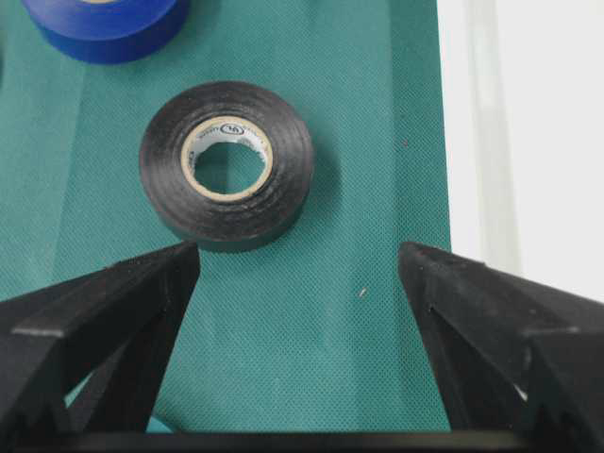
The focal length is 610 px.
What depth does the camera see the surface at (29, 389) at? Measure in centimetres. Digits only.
7.9

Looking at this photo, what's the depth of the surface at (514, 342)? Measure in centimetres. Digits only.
8.8

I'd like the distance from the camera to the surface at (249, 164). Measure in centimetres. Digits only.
26.4

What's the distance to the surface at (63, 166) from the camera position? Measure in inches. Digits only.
10.2

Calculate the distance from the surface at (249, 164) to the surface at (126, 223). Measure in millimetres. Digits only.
57

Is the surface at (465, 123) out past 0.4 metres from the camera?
no

